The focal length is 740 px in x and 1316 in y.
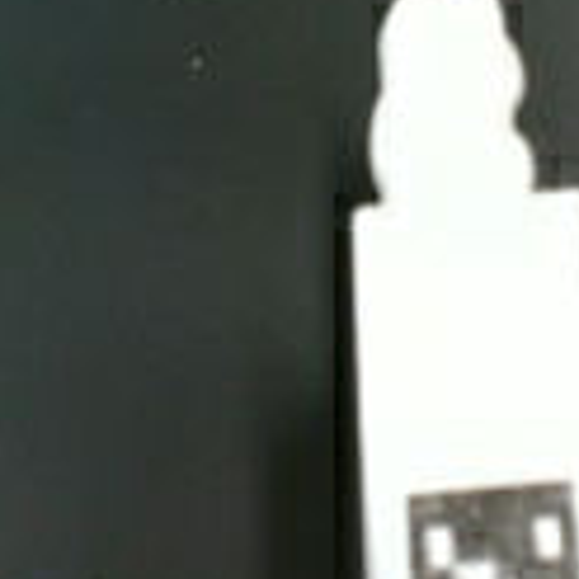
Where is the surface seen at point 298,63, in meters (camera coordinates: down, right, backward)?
(-0.023, 0.002, -0.137)

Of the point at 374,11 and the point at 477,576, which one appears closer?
the point at 477,576

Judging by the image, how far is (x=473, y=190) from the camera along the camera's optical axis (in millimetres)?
99

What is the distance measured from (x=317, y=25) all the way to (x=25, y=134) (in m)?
0.053

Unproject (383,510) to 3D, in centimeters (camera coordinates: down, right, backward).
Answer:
(1.4, 1.1, -8.4)

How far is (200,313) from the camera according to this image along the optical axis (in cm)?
12.6

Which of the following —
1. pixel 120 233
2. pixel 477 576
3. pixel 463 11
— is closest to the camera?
pixel 477 576

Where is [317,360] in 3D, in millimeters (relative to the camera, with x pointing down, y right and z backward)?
(7, 5, -122)

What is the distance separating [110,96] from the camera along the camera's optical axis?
0.456 feet

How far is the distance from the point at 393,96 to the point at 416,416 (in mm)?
33

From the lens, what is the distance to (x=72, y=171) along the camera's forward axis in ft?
0.445

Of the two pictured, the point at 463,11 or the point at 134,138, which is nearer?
the point at 463,11

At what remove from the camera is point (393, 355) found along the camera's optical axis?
89mm

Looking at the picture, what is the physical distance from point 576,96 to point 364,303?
0.200ft

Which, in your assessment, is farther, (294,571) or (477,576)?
(294,571)

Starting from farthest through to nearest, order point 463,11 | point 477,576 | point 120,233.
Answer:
point 120,233 → point 463,11 → point 477,576

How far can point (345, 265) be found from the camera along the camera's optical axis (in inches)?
4.94

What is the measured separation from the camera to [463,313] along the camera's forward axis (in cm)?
8.9

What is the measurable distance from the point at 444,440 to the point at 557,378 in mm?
14

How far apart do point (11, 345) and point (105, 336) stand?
15 millimetres

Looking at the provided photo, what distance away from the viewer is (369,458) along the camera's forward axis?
86mm

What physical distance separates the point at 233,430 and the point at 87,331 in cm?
2.7

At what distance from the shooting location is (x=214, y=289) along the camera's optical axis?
0.127 m
